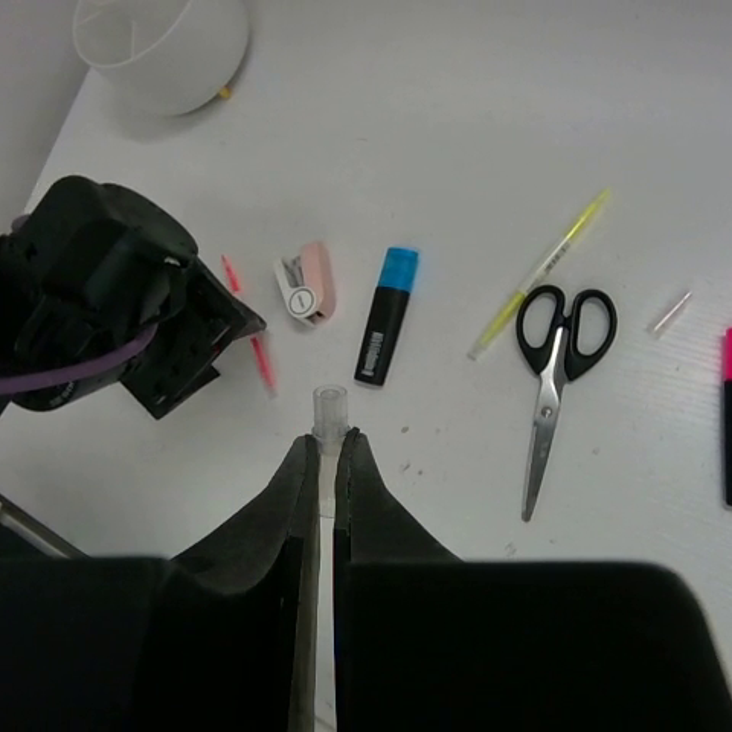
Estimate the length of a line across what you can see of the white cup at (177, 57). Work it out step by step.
Real span ~ 14.4 cm
Edge pixels: (81, 57), (241, 57)
Span in pixels = 241 - 81 = 160 px
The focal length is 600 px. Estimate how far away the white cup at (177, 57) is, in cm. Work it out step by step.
Depth = focal length * real span / span in pixels = 600 * 14.4 / 160 = 54.0 cm
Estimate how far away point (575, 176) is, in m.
0.429
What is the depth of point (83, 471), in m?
0.553
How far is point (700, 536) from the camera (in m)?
0.347
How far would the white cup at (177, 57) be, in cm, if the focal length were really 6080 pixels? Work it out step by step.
Depth = focal length * real span / span in pixels = 6080 * 14.4 / 160 = 547.2 cm
